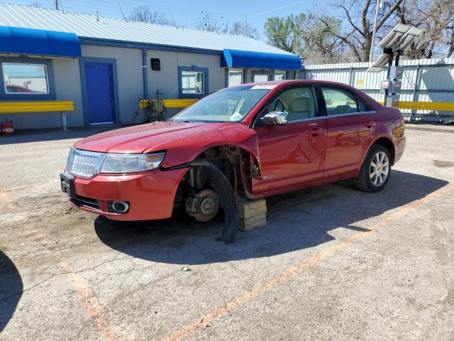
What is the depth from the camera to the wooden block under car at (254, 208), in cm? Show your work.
Edge pixels: (239, 210), (266, 207)
Actual size across the line of sight ≈ 31.9 cm
Apparent size = √((266 − 239)² + (210 − 207)²) = 27 px
Focal length ≈ 350 px
Distance = focal length × actual size ÷ apparent size = 350 × 31.9 ÷ 27 = 413.5 cm
